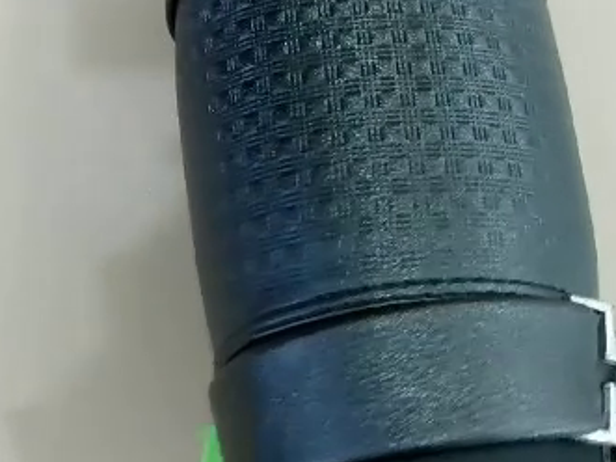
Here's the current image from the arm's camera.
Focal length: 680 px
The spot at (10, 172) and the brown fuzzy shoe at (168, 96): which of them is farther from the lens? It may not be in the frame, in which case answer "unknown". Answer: unknown
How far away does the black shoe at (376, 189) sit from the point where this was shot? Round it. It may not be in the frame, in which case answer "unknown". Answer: 4 inches
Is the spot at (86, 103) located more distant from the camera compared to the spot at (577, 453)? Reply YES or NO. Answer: YES
